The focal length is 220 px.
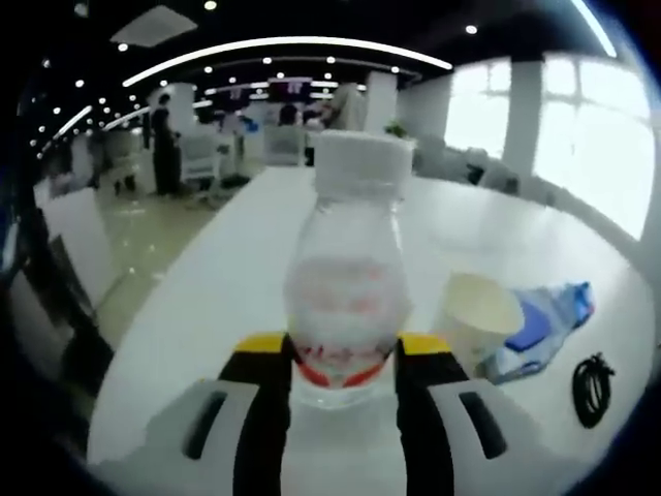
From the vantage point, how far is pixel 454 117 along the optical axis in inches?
131.14

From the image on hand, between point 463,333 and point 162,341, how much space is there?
266 mm

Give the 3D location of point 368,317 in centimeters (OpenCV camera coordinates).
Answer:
(1.1, 2.7, 7.7)

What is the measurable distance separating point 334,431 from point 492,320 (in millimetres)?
137

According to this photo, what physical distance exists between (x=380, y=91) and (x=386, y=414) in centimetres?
589.0

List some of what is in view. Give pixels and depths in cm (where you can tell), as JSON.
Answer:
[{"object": "clear water bottle", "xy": [346, 279]}, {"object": "white table", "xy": [232, 279], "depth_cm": 25.1}, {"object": "white paper cup", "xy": [477, 315], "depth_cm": 12.1}, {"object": "blue pouch", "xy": [547, 315]}, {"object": "coiled black cable", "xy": [592, 388]}]

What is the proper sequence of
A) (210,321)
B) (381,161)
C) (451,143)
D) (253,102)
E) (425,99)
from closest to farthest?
(381,161) < (210,321) < (253,102) < (451,143) < (425,99)

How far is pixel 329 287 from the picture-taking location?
2.90 inches

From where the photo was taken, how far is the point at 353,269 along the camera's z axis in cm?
7.1

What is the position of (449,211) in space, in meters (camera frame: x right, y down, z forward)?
(0.306, -0.089, 0.550)

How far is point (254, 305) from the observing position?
220mm

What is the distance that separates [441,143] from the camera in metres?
2.36

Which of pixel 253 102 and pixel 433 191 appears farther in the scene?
pixel 253 102

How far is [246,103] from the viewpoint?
2.51 m

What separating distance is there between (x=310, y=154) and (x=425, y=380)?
95.74 inches

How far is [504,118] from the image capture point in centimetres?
213.1

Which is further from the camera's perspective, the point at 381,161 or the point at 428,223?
the point at 428,223

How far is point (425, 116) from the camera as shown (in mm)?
4298
